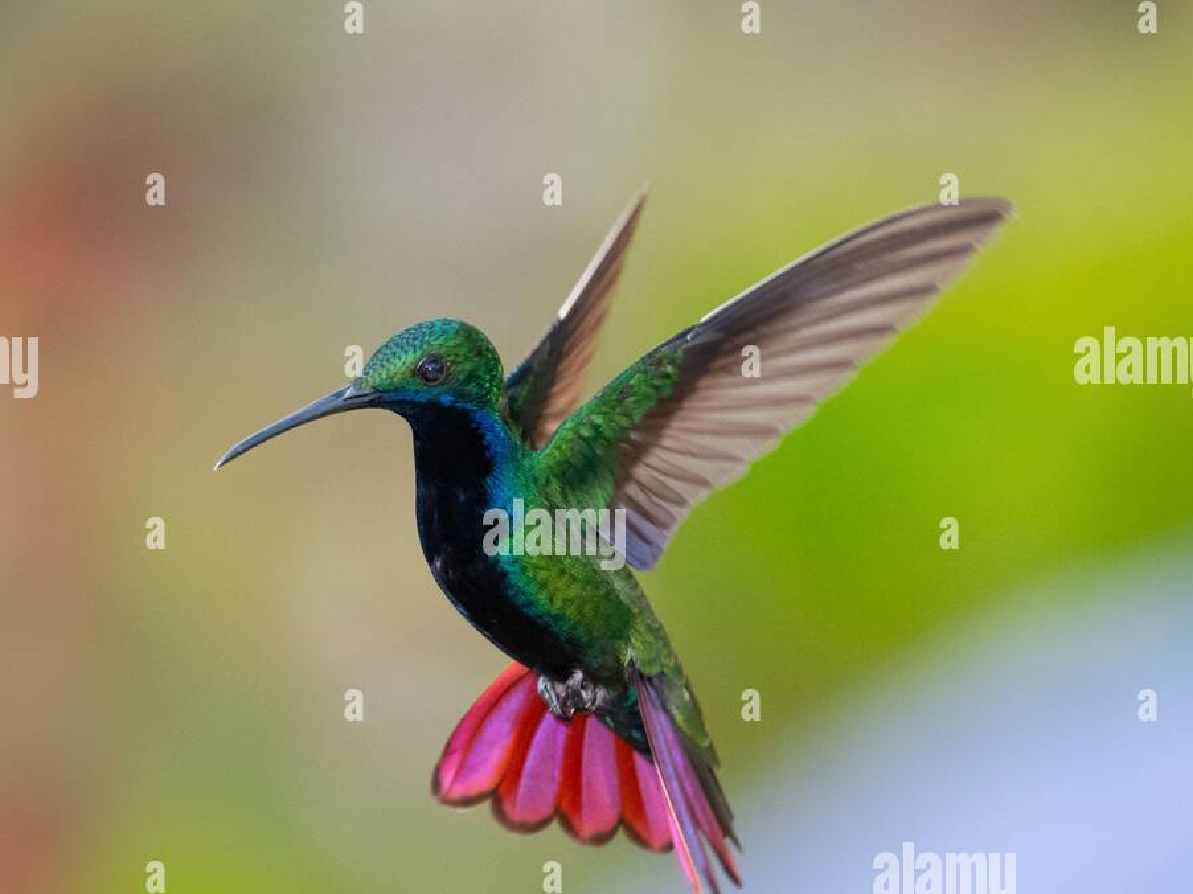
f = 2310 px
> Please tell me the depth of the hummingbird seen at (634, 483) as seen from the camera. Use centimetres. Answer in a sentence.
The camera is separated from the hummingbird seen at (634, 483) by 28.3cm.
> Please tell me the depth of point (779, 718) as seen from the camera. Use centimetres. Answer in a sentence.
The camera is separated from point (779, 718) by 37.6cm.
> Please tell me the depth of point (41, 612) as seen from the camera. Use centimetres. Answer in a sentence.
The camera is separated from point (41, 612) by 38.4cm.
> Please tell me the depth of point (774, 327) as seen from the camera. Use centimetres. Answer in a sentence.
The camera is separated from point (774, 327) by 27.1cm.
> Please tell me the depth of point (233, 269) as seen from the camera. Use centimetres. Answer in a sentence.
The camera is separated from point (233, 269) by 38.1cm.
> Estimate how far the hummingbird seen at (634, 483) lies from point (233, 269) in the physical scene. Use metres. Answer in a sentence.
Between point (233, 269) and the hummingbird seen at (634, 483), the distance is 0.123m.
